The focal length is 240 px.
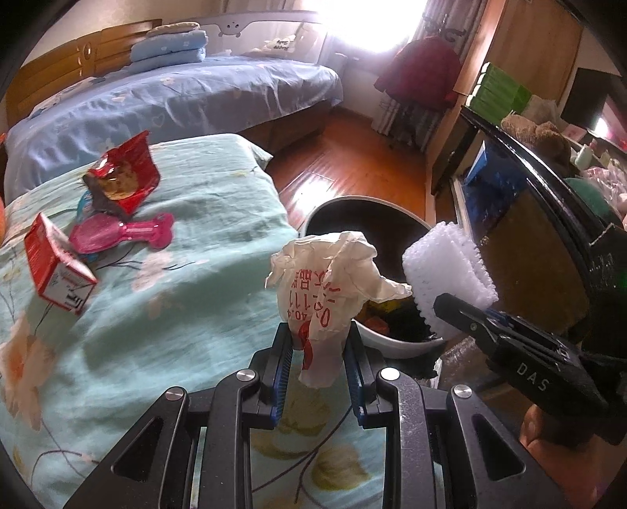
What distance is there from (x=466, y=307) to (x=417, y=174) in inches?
68.64

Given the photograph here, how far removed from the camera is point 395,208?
0.310 m

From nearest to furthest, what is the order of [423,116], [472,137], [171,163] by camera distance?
[171,163], [472,137], [423,116]

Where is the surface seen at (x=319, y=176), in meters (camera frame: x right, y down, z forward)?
(0.008, -0.481, 1.200)

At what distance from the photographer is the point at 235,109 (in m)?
0.620

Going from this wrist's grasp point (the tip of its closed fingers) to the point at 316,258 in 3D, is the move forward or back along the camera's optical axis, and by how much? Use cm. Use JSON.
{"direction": "back", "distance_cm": 3.2}

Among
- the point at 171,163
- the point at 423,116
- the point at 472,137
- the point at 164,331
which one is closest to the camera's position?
the point at 164,331

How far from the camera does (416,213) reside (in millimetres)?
1218

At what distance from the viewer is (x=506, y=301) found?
1.119ft

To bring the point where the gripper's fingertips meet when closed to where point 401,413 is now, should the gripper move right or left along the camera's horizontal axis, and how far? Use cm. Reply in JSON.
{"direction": "right", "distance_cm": 2.5}

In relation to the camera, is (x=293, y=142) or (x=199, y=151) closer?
(x=199, y=151)

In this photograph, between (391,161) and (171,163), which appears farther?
(391,161)

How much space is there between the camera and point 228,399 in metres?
0.064

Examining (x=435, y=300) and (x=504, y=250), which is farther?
(x=504, y=250)

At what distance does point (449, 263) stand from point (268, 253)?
0.132 metres

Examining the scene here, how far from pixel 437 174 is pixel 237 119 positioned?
1.041 metres

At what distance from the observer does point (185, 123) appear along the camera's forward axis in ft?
1.547

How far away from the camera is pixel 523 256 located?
0.329 m

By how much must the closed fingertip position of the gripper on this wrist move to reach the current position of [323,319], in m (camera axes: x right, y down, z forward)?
(0.002, -0.015, -0.036)

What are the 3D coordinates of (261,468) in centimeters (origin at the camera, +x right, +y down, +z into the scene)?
(-3.0, 10.6, 9.3)

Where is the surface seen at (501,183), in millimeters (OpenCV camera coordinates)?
(555, -259, 543)

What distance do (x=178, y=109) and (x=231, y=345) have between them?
0.610 m

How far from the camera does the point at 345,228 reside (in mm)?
310

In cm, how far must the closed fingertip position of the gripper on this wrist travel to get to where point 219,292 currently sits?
7.1

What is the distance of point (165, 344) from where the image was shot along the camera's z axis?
12.4 cm

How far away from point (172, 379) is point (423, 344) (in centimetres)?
18.7

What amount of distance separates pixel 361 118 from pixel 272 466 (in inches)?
105.17
